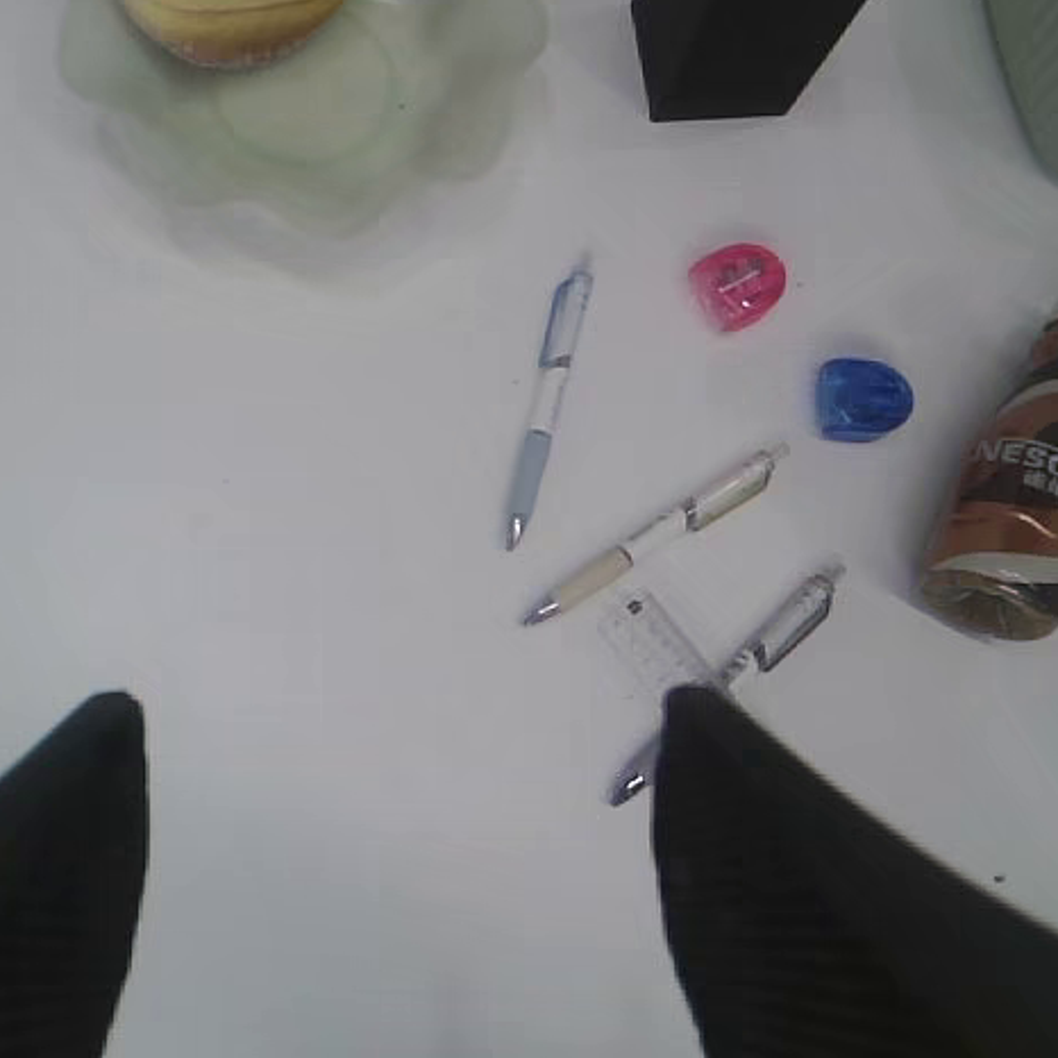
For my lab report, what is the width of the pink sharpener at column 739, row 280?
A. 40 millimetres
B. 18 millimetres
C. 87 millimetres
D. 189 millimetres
A.
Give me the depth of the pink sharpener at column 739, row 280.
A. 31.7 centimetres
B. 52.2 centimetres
B.
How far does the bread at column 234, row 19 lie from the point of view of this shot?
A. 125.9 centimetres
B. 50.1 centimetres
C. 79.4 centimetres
B.
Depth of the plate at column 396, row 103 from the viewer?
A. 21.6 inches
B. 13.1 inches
A.
